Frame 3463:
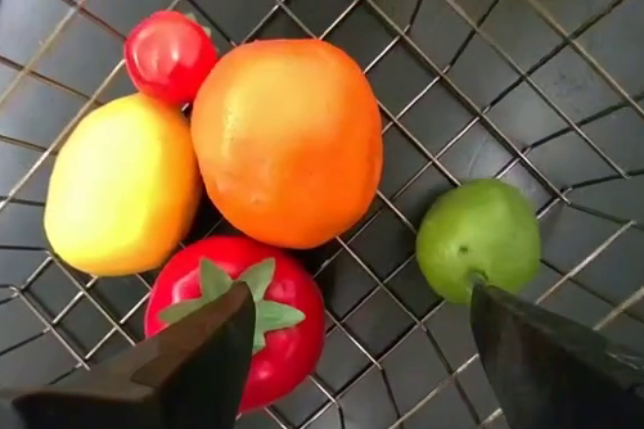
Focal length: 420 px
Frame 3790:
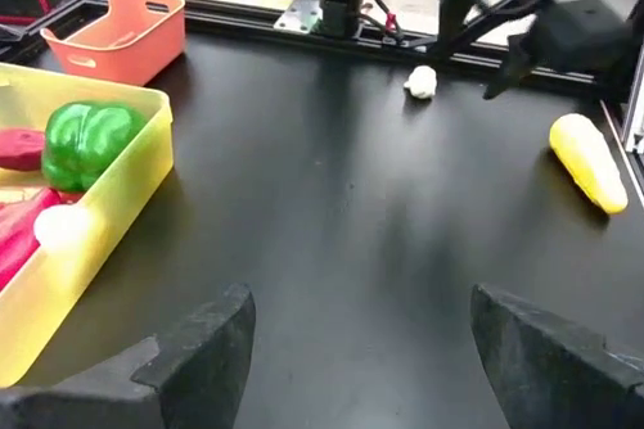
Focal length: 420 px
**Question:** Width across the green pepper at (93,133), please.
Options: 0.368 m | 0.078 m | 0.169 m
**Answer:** 0.078 m

